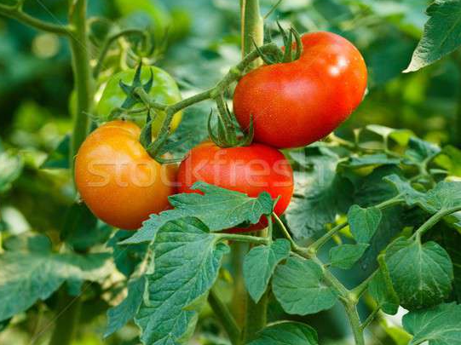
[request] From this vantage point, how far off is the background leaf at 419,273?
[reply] Depth: 52 cm.
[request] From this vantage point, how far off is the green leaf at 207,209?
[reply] Depth: 54 cm.
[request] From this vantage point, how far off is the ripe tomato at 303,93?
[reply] Depth: 57 cm.
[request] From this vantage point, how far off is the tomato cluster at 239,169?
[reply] Depth: 58 cm.
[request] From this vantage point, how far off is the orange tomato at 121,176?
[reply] Depth: 58 cm.
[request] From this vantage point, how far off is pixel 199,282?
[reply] Depth: 50 cm.
